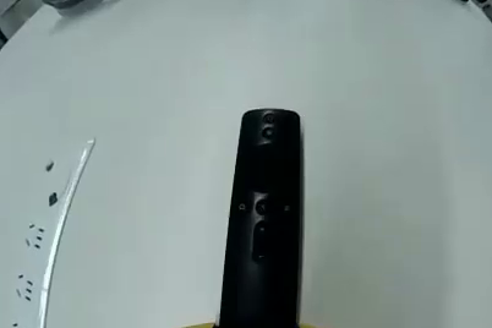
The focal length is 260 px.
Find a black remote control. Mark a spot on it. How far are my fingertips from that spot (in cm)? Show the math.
Where the fingertips would meet: pixel (252, 294), depth ≈ 12.4 cm
Black remote control: pixel (260, 299), depth ≈ 11.4 cm
Ahead = object depth − fingertip depth = 11.4 − 12.4 = -1.0 cm
Right of the fingertips ≈ 0.4 cm
Down from the fingertips ≈ -0.2 cm
Distance = √(ahead² + right² + down²) = √((-1.0)² + 0.4² + (-0.2)²) = 1.1 cm
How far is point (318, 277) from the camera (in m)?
0.14
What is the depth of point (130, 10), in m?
0.26
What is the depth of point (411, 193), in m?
0.16
